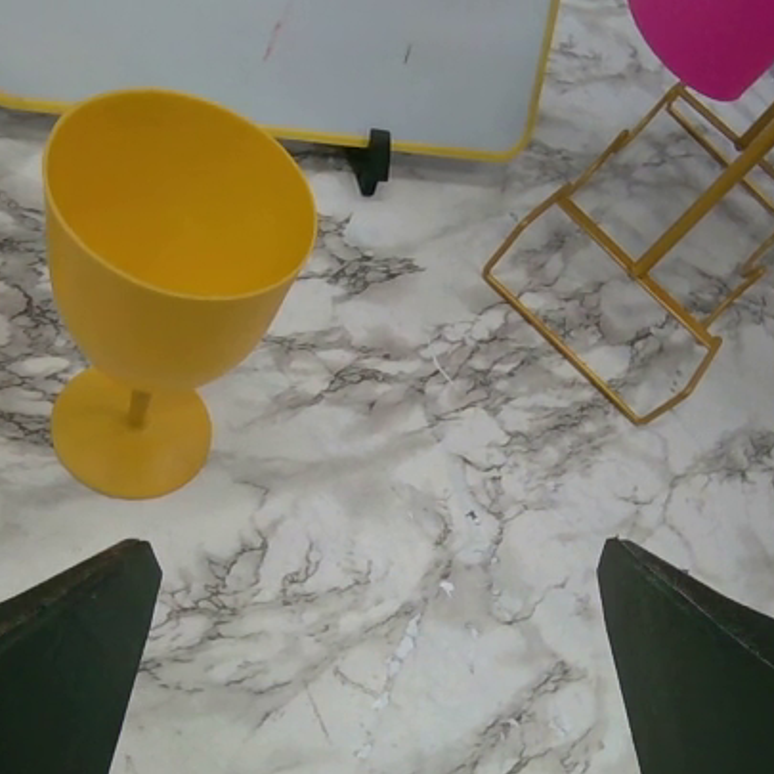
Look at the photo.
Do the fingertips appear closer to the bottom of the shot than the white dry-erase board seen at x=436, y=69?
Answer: Yes.
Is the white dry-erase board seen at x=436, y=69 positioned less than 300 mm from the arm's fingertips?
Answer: No.
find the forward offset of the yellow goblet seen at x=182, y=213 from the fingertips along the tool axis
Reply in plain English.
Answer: 169 mm from the fingertips.
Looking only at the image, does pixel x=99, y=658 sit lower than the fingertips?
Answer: Yes.
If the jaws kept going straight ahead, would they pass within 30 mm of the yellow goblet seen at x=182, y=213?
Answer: No.
